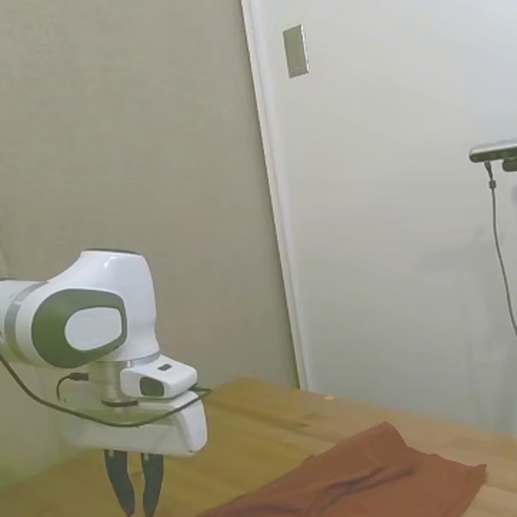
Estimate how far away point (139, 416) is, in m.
0.70
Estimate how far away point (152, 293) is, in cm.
69.5
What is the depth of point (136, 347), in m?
0.68
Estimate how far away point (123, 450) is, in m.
0.73
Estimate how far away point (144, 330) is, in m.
0.69
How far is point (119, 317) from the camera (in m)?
0.64
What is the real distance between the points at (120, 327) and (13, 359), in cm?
11.9
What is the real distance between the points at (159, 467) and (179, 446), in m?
0.07
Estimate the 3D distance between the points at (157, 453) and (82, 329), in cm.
20.8
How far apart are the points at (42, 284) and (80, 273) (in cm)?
4.1
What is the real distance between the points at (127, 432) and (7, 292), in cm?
22.0
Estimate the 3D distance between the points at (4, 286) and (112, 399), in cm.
17.8
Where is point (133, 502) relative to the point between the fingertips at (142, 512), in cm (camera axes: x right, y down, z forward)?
-1.2, -1.3, 0.2
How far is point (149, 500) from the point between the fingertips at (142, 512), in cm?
3.4
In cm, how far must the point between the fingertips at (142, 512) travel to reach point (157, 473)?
6.3
